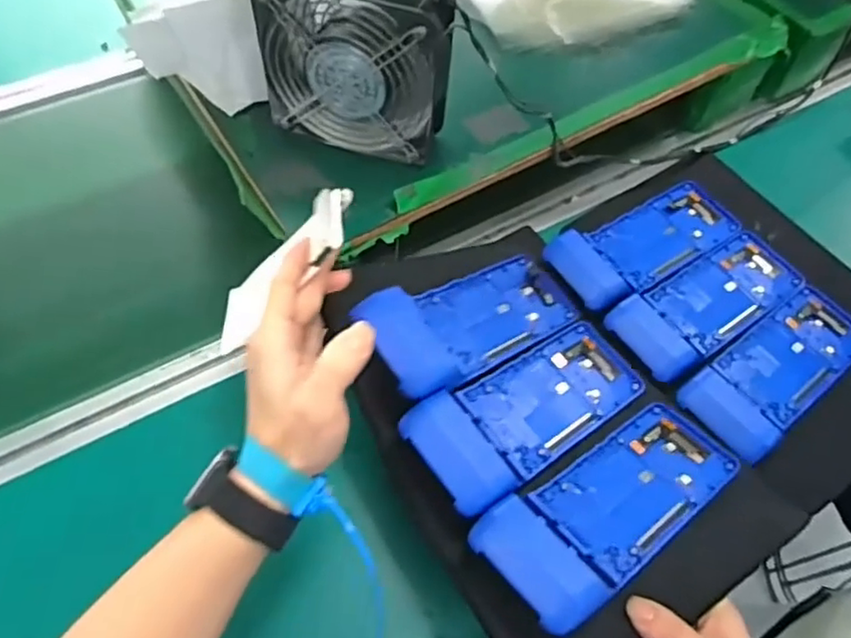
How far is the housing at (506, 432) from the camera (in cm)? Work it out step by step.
Opposite edges: (432, 472), (606, 342)
Actual size ≈ 16.6 cm
Size in pixels = √((606 - 432)² + (472 - 342)²) = 217 px
Focal length ≈ 640 px
Depth = focal length · actual size / size in pixels = 640 · 16.6 / 217 = 49.0 cm
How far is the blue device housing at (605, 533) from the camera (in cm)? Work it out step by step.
Opposite edges: (516, 592), (697, 427)
Actual size ≈ 17.1 cm
Size in pixels = √((697 - 516)² + (592 - 427)²) = 245 px
Depth = focal length · actual size / size in pixels = 640 · 17.1 / 245 = 44.7 cm
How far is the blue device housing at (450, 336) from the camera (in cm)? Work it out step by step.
Opposite edges: (382, 360), (544, 272)
Actual size ≈ 15.0 cm
Size in pixels = √((544 - 382)² + (360 - 272)²) = 184 px
Depth = focal length · actual size / size in pixels = 640 · 15.0 / 184 = 52.2 cm
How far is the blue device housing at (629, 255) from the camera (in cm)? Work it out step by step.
Opposite edges: (565, 281), (717, 205)
Actual size ≈ 17.7 cm
Size in pixels = √((717 - 565)² + (281 - 205)²) = 170 px
Depth = focal length · actual size / size in pixels = 640 · 17.7 / 170 = 66.6 cm
